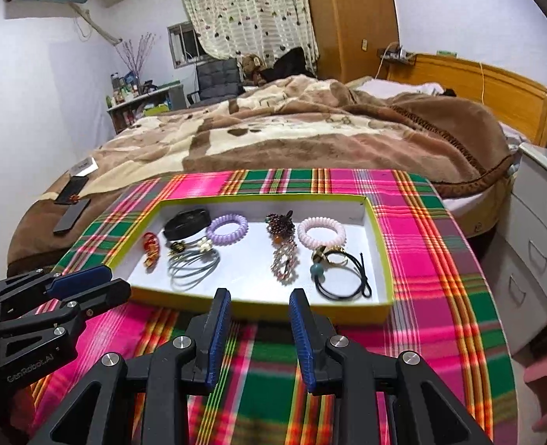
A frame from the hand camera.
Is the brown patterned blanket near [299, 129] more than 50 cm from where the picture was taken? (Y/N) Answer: Y
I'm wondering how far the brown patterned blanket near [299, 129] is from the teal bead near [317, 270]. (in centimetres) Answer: approx. 64.8 cm
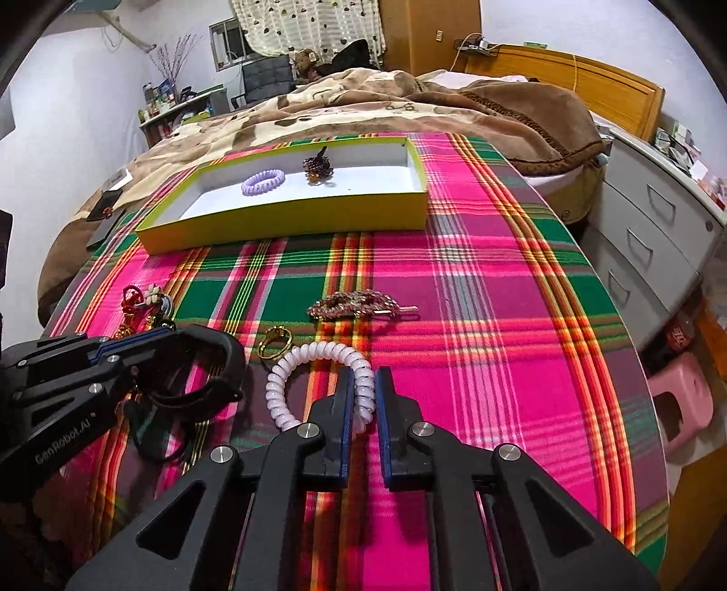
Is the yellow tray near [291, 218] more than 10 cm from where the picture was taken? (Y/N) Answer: Y
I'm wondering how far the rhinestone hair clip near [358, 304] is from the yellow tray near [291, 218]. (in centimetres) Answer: approx. 9.6 cm
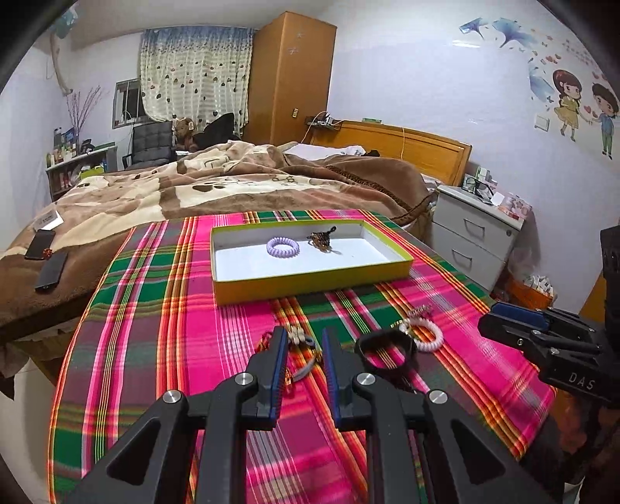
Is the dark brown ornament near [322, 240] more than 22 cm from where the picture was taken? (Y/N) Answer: Y
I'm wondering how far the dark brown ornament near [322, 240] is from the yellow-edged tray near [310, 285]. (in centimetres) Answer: approx. 12.2 cm
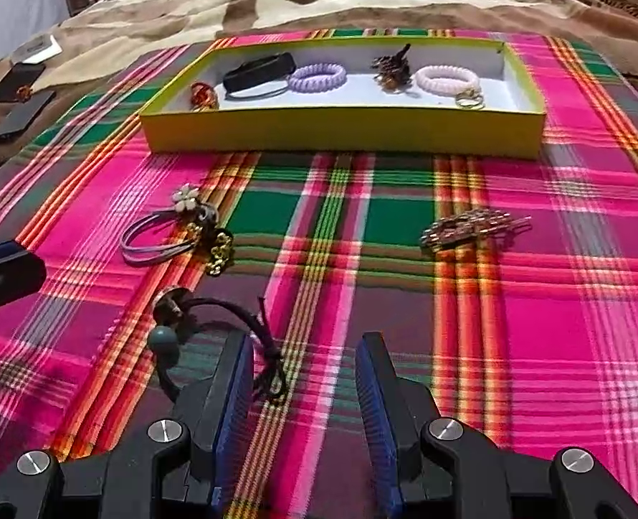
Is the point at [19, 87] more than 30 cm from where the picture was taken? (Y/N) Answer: Y
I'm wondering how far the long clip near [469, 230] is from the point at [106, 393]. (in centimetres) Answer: approx. 18.2 cm
